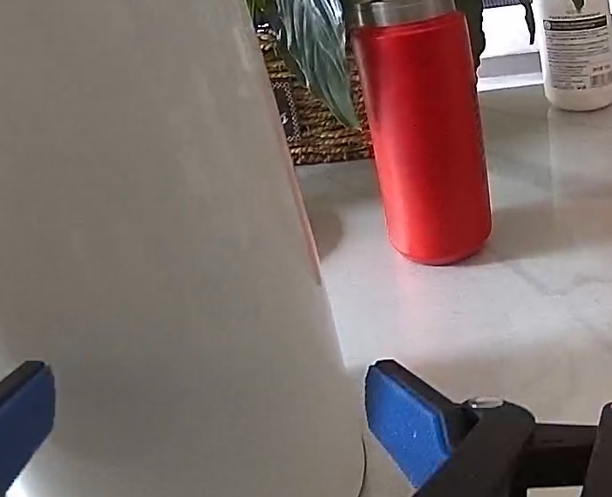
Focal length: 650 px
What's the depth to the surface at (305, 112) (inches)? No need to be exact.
22 inches
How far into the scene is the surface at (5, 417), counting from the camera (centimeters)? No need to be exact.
10 centimeters
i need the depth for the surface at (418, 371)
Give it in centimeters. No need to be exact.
32 centimeters
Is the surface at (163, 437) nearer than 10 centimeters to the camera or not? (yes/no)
no
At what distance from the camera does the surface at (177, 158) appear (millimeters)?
137 millimeters
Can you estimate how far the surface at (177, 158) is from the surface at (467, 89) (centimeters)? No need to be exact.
26 centimeters
